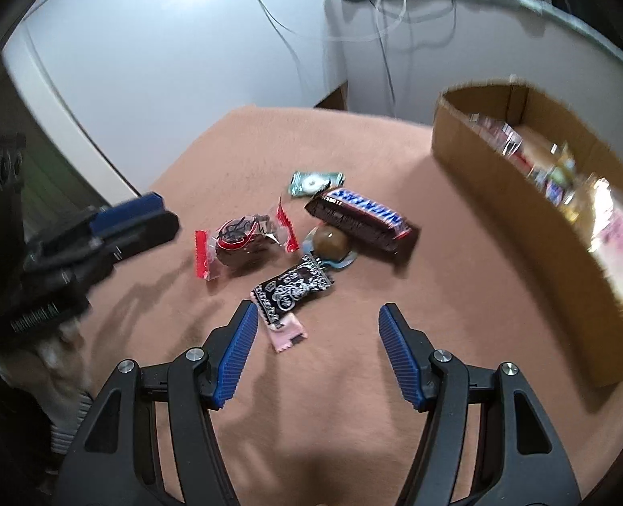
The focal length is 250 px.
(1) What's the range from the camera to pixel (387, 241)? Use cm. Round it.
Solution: 15 centimeters
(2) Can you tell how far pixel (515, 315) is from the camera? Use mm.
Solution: 116 millimeters
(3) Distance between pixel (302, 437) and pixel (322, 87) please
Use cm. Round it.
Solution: 67 centimeters
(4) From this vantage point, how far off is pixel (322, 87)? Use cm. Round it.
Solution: 53 centimeters
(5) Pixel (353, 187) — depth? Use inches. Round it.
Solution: 8 inches
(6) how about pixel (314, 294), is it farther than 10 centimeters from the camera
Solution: Yes
